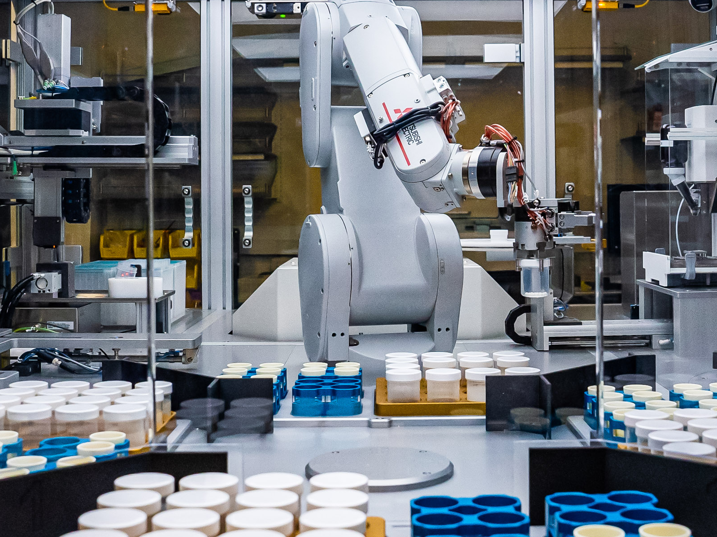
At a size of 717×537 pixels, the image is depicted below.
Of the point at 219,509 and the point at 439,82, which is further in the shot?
the point at 439,82

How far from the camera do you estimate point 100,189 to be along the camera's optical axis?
3073 millimetres

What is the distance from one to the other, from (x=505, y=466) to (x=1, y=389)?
1251 mm

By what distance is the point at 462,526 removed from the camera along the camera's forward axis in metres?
1.19

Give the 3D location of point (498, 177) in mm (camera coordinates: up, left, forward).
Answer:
(266, -407, 2405)

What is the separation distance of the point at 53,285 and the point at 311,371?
1.44 metres

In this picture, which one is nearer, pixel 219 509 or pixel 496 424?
pixel 219 509

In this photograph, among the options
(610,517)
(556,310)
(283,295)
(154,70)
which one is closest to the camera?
(610,517)

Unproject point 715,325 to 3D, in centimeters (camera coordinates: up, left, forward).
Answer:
(-21, -130, 300)

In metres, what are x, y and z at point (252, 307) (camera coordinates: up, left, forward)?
(-0.21, 0.57, 4.53)

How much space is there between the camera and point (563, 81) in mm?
4380

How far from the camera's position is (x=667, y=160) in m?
2.54

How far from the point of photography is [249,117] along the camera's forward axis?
486cm

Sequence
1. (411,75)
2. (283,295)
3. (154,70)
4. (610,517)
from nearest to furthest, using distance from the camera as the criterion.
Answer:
(610,517) → (154,70) → (411,75) → (283,295)

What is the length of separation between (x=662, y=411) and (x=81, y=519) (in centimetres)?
111

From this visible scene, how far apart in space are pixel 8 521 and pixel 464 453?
953 mm

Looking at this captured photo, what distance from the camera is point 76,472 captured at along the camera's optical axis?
1387mm

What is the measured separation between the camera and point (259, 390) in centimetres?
213

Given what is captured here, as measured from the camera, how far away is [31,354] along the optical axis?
2.79 metres

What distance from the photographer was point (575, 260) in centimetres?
282

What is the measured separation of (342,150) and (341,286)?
22.0 inches

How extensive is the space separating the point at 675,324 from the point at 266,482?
6.04ft

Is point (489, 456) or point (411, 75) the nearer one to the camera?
point (489, 456)
